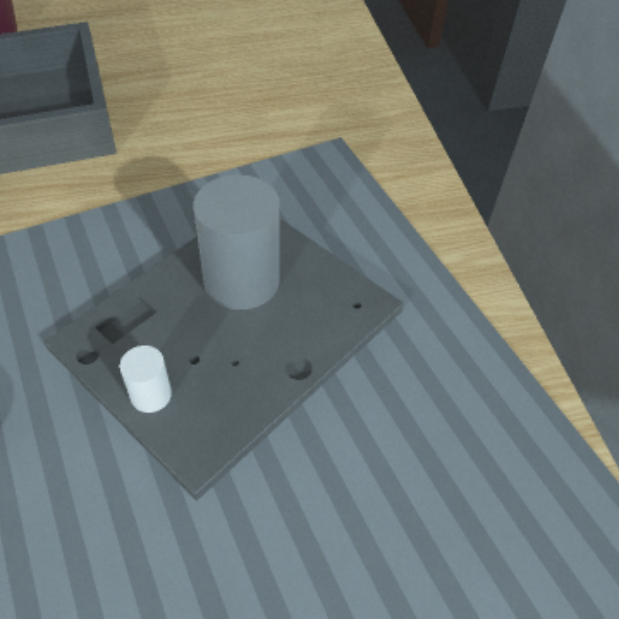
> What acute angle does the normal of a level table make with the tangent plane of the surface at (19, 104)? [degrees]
90
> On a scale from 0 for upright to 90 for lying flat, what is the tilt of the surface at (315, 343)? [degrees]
90
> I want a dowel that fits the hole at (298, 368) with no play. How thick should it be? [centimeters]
1.6
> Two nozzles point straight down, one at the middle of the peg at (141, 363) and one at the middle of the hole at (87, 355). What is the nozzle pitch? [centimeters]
4.9
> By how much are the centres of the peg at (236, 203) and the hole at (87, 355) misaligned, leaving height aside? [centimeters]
10.7
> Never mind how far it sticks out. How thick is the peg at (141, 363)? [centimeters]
2.3
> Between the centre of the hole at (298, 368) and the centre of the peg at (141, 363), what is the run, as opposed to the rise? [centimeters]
8.6
